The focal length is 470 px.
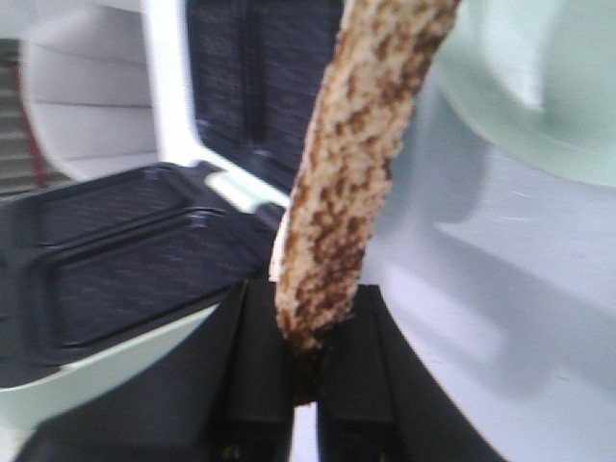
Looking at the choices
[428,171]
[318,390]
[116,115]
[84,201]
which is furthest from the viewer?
[116,115]

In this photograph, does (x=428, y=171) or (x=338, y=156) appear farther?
(x=428, y=171)

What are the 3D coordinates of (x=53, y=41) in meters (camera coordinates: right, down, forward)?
(-0.605, -0.398, 1.128)

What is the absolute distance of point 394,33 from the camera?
0.238 feet

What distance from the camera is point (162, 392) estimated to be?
71 millimetres

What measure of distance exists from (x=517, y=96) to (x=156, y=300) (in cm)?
20.5

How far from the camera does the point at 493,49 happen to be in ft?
0.746

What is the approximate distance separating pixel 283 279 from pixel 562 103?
170mm

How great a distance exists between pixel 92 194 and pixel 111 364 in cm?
21.6

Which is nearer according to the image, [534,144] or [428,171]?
[534,144]

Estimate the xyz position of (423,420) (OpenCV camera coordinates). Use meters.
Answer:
(0.017, 0.031, 0.071)

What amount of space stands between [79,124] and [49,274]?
3.592 feet

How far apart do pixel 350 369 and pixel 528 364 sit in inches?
7.87

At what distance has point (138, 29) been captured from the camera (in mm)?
1128

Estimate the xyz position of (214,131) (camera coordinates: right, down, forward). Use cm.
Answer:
(-8.3, -6.9, 41.6)

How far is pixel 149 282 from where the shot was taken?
266mm

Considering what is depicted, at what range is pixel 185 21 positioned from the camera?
42.3cm

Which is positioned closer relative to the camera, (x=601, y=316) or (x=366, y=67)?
(x=366, y=67)

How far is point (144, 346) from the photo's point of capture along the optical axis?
0.729ft

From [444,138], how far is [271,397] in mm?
221

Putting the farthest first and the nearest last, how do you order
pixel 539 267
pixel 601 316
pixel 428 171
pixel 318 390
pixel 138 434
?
pixel 428 171 > pixel 539 267 > pixel 601 316 > pixel 318 390 > pixel 138 434

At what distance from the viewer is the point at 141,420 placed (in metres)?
0.064

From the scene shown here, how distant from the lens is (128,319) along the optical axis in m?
0.235
